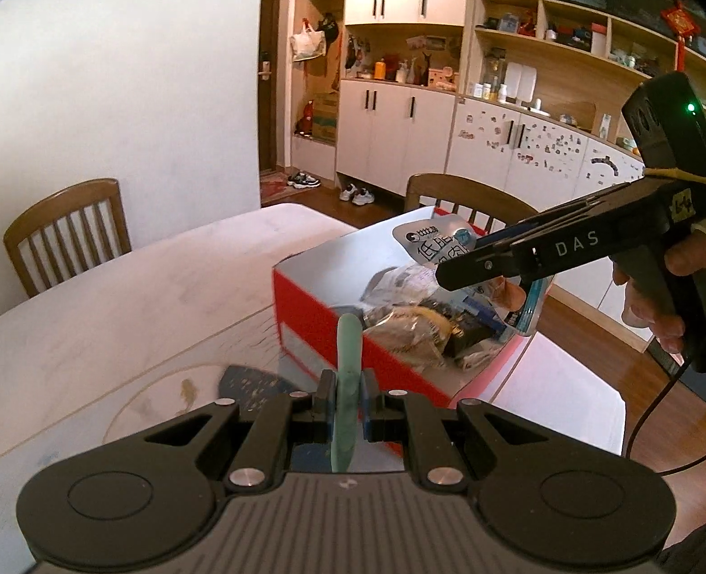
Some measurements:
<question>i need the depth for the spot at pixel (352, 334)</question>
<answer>12.9 centimetres</answer>
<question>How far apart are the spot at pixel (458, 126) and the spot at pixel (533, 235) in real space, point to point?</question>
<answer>201.8 centimetres</answer>
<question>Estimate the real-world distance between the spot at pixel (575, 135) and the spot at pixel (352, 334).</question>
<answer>189.1 centimetres</answer>
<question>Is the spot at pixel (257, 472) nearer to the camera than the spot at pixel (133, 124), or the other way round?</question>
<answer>the spot at pixel (257, 472)</answer>
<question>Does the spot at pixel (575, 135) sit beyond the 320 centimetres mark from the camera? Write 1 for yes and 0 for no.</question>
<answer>0</answer>
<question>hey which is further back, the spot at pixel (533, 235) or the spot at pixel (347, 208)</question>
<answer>the spot at pixel (347, 208)</answer>
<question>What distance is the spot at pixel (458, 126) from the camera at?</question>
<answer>182.5 centimetres</answer>
